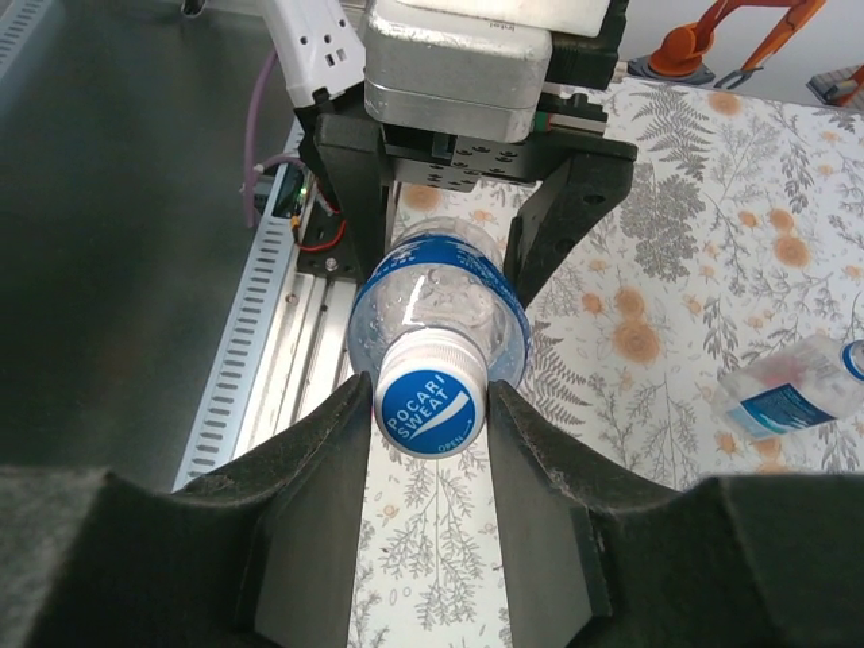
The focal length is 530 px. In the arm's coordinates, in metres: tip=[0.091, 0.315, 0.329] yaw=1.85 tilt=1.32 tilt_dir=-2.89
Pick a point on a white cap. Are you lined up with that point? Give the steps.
White cap: pixel (432, 412)
Spot straight below the gripper: (428, 390)
Gap right in the image ≈ 0.000 m
Gap up in the image ≈ -0.009 m
Image right, in the arm's axes = (cos(yaw), sin(yaw)) = (cos(1.85), sin(1.85)) = (-0.276, 0.961)
Image up, in the arm's axes = (-sin(yaw), cos(yaw)) = (-0.961, -0.276)
Move = gap right × image right + gap up × image up = 0.000 × (-0.276, 0.961) + (-0.009) × (-0.961, -0.276) = (0.009, 0.002) m
Target = tip + move = (0.091, 0.315) + (0.009, 0.002) = (0.100, 0.317) m
Length of the move = √(0.009² + 0.002²) = 0.009 m
Lined up (within 0.02 m)? 0.009 < 0.02, so yes
